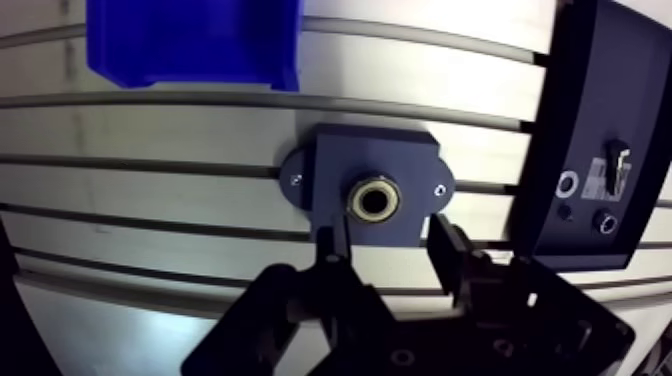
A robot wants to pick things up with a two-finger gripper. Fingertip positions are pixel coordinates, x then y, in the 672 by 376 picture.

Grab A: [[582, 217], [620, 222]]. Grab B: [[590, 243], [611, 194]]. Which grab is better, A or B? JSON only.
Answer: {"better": "A", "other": "blocked"}

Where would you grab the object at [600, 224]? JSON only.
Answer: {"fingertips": [[582, 217], [621, 222]]}

